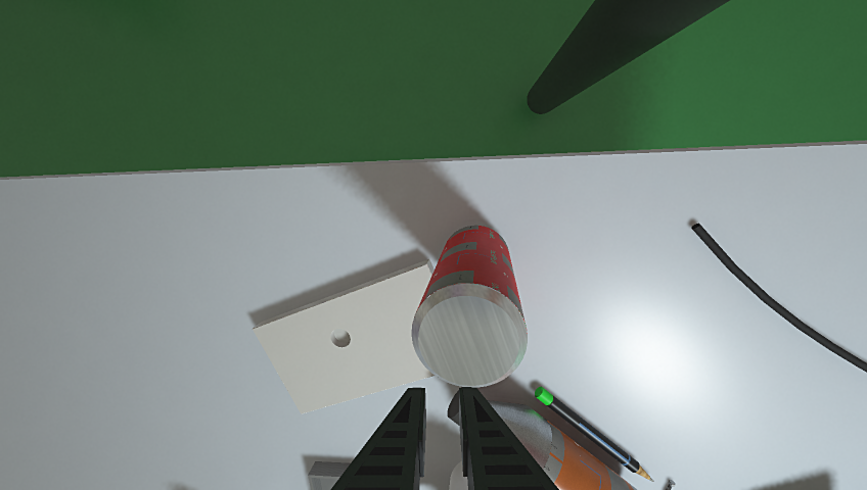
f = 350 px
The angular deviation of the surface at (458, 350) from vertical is 90°.
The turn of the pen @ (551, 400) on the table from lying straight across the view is 38°.
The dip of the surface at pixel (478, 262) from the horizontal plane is 90°.
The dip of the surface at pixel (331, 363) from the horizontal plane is 0°.
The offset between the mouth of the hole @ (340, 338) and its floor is 0.008 meters.
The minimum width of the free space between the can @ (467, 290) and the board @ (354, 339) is 0.010 meters.
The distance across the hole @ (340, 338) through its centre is 0.018 meters.
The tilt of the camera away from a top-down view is 17°.
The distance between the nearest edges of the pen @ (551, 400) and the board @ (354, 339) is 0.062 meters.
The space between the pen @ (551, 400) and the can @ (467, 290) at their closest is 0.103 meters.
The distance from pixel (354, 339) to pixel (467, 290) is 0.186 meters.
